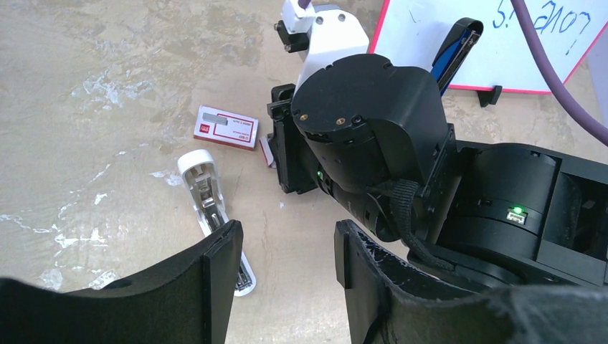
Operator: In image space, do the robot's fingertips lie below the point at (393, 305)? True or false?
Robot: false
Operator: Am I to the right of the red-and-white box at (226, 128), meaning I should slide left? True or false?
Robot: true
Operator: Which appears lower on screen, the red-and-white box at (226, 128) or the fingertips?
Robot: the fingertips
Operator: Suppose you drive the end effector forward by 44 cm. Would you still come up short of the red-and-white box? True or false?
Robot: false
